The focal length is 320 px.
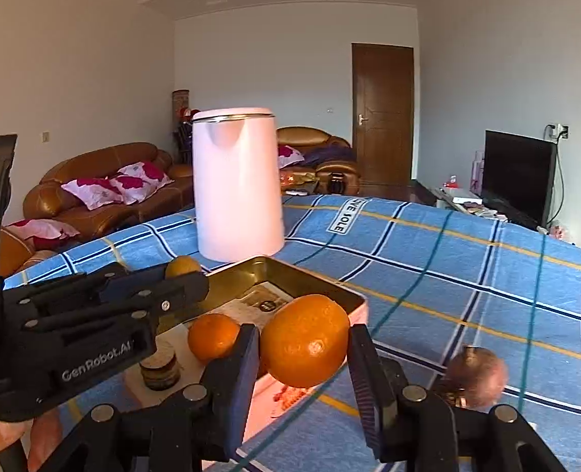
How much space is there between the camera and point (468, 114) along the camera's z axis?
241.6cm

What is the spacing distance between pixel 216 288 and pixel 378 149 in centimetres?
437.6

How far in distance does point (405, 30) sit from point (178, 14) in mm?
3335

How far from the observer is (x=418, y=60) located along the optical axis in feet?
12.212

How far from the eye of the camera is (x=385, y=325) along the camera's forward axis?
0.973 feet

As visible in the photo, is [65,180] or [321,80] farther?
[321,80]

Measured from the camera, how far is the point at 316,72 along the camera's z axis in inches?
155.92

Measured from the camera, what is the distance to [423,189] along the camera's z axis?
4.044 m

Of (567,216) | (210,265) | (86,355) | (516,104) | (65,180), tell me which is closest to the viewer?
(86,355)

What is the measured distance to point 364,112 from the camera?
13.518ft

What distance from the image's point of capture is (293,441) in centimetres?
18.1

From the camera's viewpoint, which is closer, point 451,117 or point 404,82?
point 451,117

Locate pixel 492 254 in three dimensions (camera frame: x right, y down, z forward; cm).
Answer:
(27.5, 2.2, 36.4)

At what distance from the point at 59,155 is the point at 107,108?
90.2 centimetres

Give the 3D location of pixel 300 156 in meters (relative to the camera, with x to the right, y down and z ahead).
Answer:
(0.112, -0.920, 3.570)

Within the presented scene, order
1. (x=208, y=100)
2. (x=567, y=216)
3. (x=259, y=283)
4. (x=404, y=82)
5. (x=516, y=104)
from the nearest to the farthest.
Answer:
(x=259, y=283), (x=567, y=216), (x=516, y=104), (x=404, y=82), (x=208, y=100)

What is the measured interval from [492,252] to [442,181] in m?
3.274

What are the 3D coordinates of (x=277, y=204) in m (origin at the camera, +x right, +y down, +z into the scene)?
(-0.020, -0.048, 0.471)

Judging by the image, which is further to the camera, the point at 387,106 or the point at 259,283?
the point at 387,106

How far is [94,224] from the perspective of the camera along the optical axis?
5.754 feet

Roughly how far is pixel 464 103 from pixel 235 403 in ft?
10.573

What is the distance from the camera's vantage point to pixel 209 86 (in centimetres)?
412.5

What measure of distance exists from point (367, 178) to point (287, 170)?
1.623 metres
